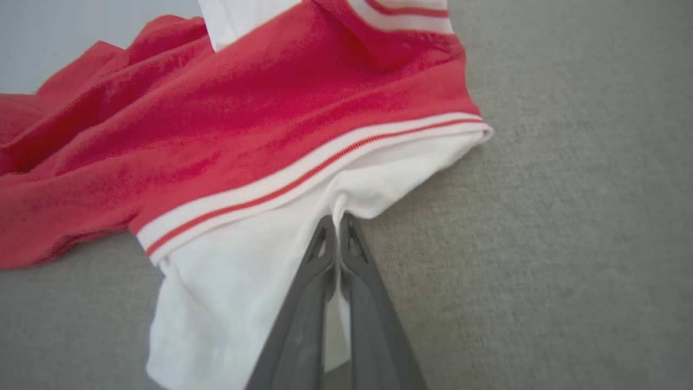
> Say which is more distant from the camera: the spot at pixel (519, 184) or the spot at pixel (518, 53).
The spot at pixel (518, 53) is deeper.
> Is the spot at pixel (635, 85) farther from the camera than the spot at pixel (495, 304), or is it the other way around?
It's the spot at pixel (635, 85).
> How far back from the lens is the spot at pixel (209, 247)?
4.7 inches or so.
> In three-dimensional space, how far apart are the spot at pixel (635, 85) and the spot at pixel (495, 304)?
approx 4.9 inches
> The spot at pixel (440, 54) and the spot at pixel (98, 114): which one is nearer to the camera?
The spot at pixel (440, 54), I think.
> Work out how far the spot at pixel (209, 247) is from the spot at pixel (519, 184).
Around 5.3 inches, point to point.
